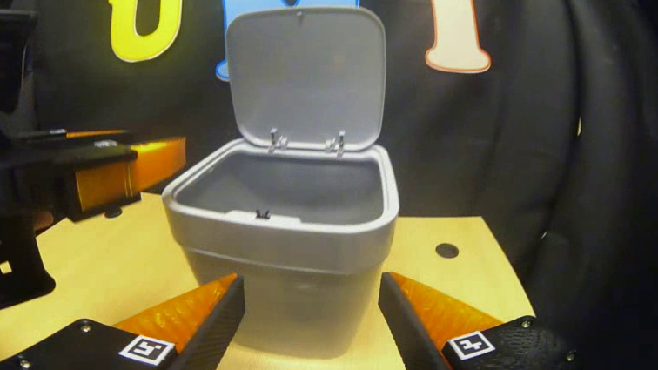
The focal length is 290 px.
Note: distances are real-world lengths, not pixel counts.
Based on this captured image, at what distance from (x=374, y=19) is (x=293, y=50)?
0.119 metres

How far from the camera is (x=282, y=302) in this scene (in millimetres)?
258

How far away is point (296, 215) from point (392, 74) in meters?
0.449

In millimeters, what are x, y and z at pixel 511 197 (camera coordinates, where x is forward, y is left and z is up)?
(792, -606, -60)

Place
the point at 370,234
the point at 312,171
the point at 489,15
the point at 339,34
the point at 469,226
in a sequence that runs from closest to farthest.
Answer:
the point at 370,234 → the point at 339,34 → the point at 312,171 → the point at 489,15 → the point at 469,226

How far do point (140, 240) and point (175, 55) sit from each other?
22.43 inches

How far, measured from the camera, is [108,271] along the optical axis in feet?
1.469

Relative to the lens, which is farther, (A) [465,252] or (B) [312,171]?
(A) [465,252]

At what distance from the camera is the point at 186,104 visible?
2.229 ft

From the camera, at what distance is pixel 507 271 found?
0.542 metres

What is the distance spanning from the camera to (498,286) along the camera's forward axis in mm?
495

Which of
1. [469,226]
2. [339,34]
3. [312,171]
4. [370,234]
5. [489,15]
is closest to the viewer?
[370,234]

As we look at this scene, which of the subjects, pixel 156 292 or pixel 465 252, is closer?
pixel 156 292

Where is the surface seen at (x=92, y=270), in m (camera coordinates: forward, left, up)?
(0.432, 0.521, -0.237)

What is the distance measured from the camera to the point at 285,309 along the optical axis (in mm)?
265

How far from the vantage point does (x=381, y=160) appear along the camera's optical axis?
358 mm

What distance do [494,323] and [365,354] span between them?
358 millimetres

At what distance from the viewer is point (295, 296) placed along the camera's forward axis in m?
0.249

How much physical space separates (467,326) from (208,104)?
769mm

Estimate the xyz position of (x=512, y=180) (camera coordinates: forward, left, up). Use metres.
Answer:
(0.765, -0.589, 0.002)

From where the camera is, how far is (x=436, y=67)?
2.031ft

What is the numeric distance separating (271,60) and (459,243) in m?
0.655

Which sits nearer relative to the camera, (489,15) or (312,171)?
(312,171)
